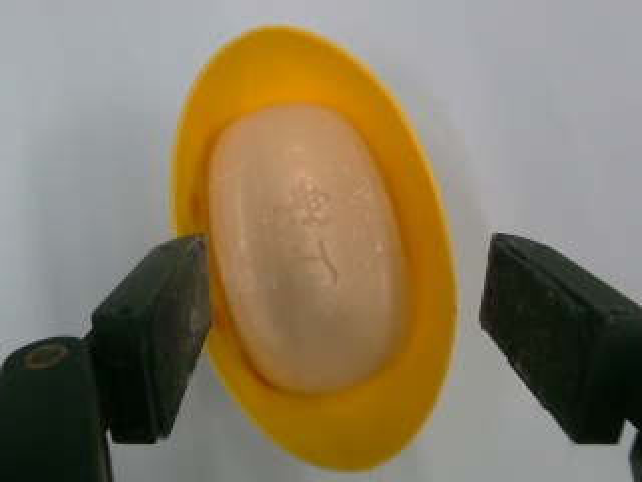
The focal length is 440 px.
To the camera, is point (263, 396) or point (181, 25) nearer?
point (263, 396)

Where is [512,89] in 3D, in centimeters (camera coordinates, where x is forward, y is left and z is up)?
(19.1, -8.3, 6.6)

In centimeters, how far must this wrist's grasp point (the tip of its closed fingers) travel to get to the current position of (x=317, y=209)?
2.3

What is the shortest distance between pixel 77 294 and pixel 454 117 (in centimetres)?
17.1

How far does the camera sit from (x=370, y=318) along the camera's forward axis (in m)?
0.127

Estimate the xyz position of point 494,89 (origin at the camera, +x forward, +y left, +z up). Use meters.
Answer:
(0.191, -0.075, 0.066)

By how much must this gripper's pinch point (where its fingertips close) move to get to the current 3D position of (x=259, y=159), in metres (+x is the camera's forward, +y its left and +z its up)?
(0.020, 0.025, 0.031)

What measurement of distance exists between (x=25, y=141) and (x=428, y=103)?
0.172 m

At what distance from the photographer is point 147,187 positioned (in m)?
0.178

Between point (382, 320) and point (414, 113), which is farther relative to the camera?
point (414, 113)

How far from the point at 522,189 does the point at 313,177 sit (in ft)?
0.332

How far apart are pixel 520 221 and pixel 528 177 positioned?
2.0 centimetres

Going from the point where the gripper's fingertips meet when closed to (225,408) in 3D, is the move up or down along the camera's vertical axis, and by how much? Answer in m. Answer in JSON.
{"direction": "down", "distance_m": 0.057}

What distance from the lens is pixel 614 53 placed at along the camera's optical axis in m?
0.195

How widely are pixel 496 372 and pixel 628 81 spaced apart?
141 mm

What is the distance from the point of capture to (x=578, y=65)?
0.194 metres

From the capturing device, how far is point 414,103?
7.39 inches

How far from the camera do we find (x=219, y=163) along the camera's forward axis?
13.5cm

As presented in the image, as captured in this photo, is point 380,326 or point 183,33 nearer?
point 380,326

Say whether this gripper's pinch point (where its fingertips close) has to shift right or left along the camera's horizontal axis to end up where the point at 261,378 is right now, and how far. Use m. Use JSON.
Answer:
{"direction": "left", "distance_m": 0.023}

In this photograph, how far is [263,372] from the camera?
12.1cm

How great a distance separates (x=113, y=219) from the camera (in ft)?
0.575

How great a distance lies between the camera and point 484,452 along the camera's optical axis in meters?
0.166

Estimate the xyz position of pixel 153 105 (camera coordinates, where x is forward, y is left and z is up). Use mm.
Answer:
(184, 71, 58)

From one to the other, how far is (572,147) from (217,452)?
0.625ft
